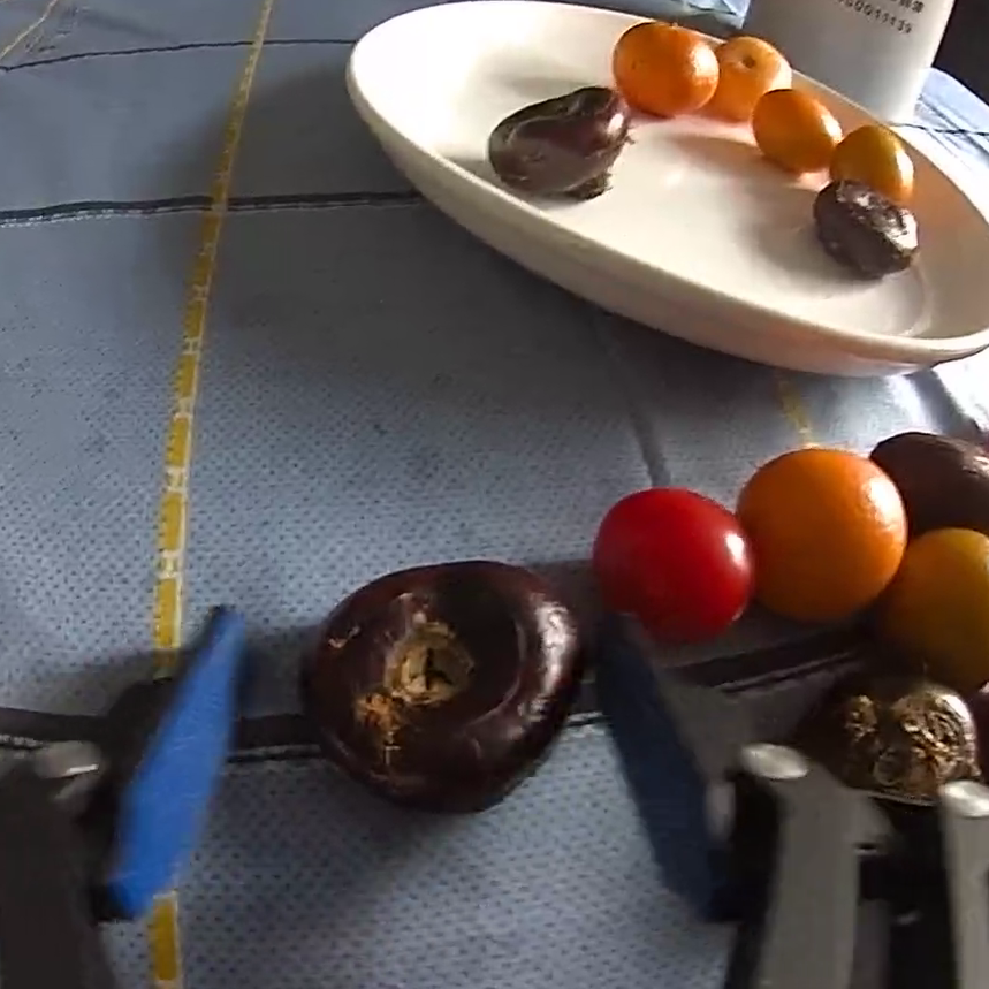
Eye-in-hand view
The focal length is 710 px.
Against the white plate at (x=701, y=243), in depth from the camera, the dark brown fruit at (x=439, y=685) is closer.
To place the white plate at (x=701, y=243) at the dark brown fruit at (x=439, y=685), the robot would have to move it horizontally to the left in the image.
As the camera sees it, getting the big orange at (x=822, y=518) to the dark brown fruit at (x=439, y=685) takes a move of 72 mm to the left, 22 mm down and 15 mm back.
